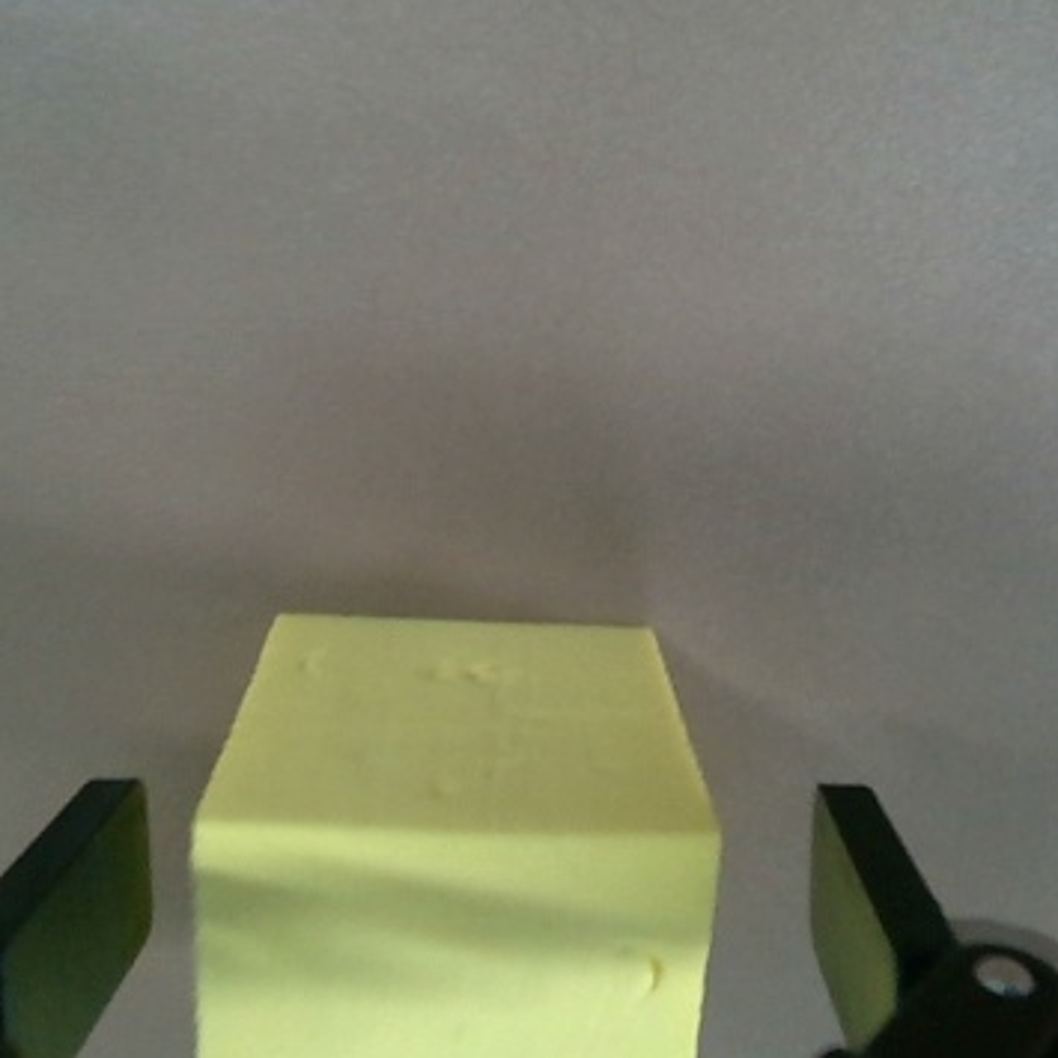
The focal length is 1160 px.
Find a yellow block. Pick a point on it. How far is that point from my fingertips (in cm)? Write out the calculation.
Where the fingertips would meet: pixel (479, 852), depth ≈ 16.4 cm
Yellow block: pixel (460, 841), depth ≈ 12.7 cm
Forward = object depth - fingertip depth = 12.7 - 16.4 = -3.7 cm
Right of the fingertips ≈ 0.0 cm
Down from the fingertips ≈ -1.5 cm
Straight-line distance = √(forward² + right² + down²) = √((-3.7)² + 0.0² + (-1.5)²) = 4.0 cm
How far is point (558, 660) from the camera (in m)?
0.175
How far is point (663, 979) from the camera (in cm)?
13.0
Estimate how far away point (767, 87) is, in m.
0.172
